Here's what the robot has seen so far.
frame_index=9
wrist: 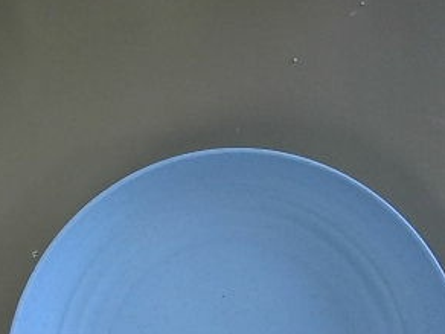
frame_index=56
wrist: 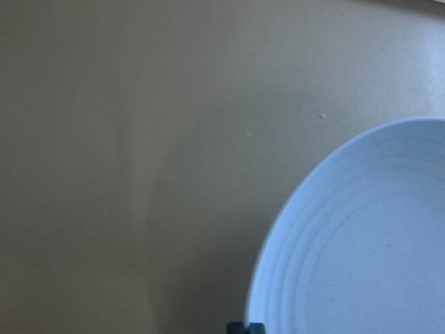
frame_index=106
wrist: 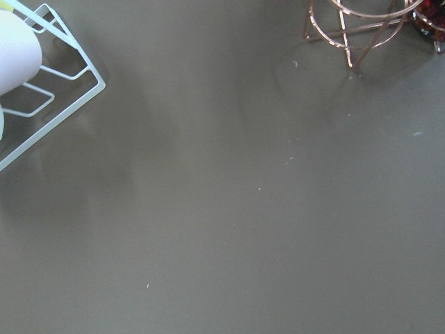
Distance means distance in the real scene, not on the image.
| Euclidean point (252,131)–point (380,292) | 0.219 meters |
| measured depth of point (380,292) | 0.338 meters |
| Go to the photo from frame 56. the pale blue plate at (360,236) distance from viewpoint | 0.197 meters |
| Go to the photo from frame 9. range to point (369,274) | 0.369 meters |
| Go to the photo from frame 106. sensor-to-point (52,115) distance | 0.402 meters |
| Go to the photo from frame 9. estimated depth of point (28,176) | 0.366 meters |
